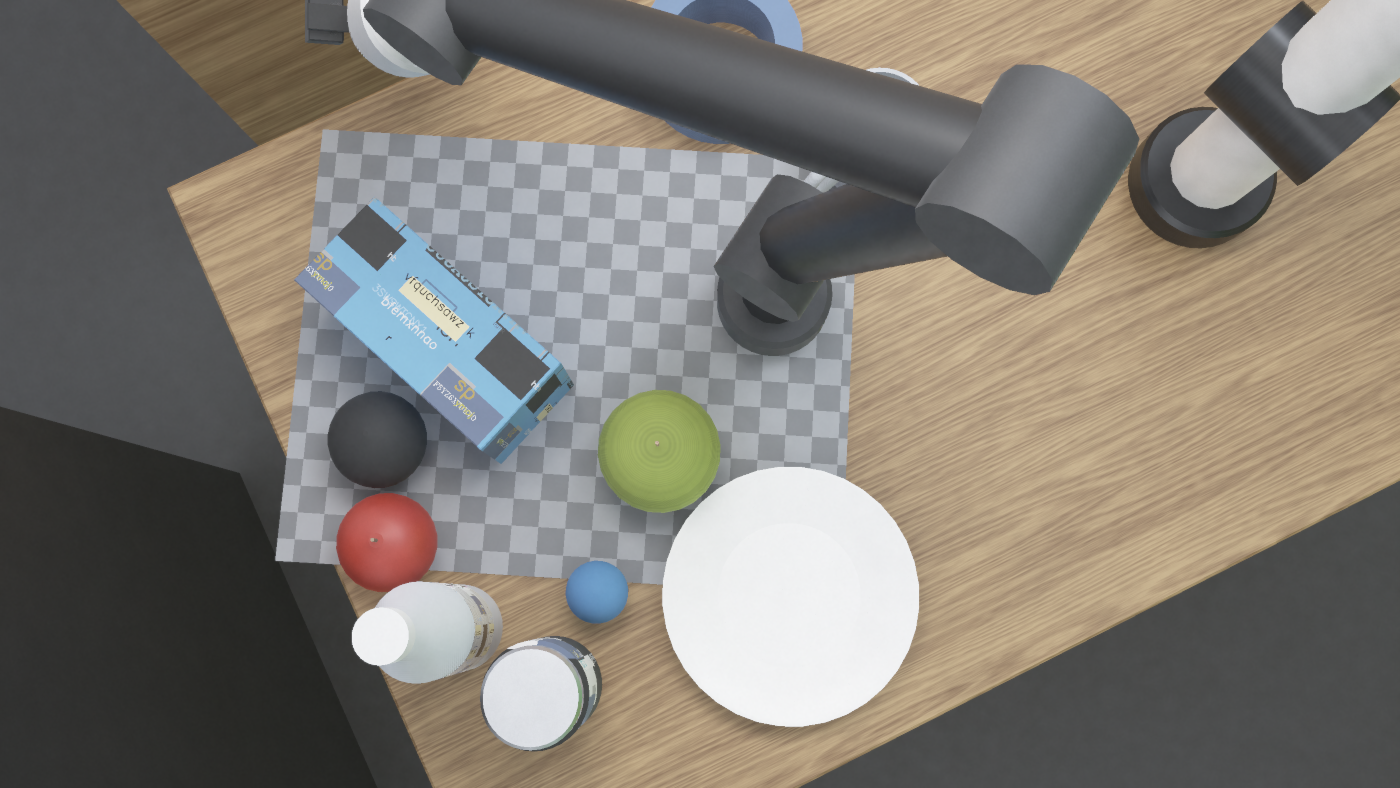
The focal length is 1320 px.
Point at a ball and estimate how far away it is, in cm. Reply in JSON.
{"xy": [377, 439], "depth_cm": 87.3}
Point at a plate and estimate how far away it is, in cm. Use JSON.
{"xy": [790, 596], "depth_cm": 91.8}
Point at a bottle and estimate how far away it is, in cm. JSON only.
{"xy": [429, 631], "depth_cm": 74.3}
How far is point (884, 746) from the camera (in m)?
1.826
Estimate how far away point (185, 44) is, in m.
1.271
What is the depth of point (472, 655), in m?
0.823
